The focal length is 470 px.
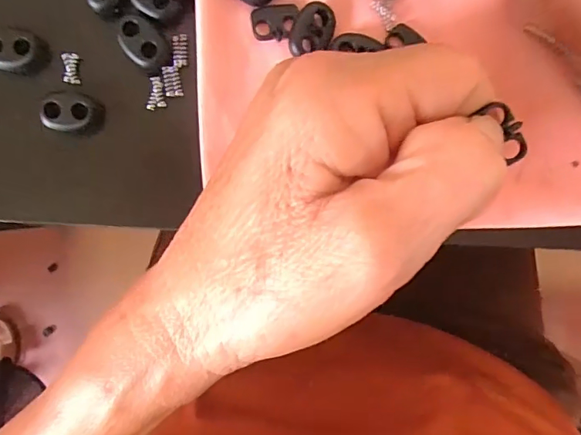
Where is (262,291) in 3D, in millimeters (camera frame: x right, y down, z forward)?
(-7, 18, 110)

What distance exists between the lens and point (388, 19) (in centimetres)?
17.6

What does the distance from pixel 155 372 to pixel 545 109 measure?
16.3cm

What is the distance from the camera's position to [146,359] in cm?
12.4

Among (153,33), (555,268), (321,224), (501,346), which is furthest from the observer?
(555,268)

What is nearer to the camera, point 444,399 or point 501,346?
point 444,399

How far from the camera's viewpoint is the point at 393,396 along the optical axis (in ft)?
0.89

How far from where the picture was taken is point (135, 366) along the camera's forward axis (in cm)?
12.4

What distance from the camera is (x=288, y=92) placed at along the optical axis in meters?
0.11

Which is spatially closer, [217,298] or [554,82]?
[217,298]

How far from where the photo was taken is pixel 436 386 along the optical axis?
28.1 centimetres

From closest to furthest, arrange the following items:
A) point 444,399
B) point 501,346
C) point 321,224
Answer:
point 321,224 < point 444,399 < point 501,346

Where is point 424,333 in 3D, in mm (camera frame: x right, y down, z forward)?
(94, 82, 331)

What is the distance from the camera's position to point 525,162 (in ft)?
0.58

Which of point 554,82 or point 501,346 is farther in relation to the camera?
point 501,346

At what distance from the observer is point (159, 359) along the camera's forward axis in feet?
0.40

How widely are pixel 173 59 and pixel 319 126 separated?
0.310 feet

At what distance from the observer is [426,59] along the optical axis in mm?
113

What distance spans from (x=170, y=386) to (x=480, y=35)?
0.527ft

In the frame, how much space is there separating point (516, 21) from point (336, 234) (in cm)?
12.6

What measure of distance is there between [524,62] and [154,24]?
13.6 cm

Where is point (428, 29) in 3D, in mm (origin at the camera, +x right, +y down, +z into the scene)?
(51, -69, 178)

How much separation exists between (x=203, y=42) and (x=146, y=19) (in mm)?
23
